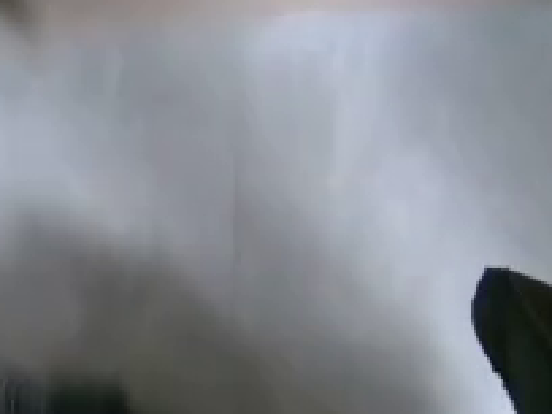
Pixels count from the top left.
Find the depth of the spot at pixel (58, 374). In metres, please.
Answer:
about 0.751 m
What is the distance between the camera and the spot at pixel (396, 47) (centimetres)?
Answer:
about 74.0 cm
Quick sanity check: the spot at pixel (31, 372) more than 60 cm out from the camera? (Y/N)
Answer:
Y
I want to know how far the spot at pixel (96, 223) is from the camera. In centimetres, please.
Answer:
about 74.6 cm
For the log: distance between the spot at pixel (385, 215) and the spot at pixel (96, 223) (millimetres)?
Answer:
about 235 mm
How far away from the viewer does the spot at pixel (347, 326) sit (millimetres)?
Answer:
about 735 mm
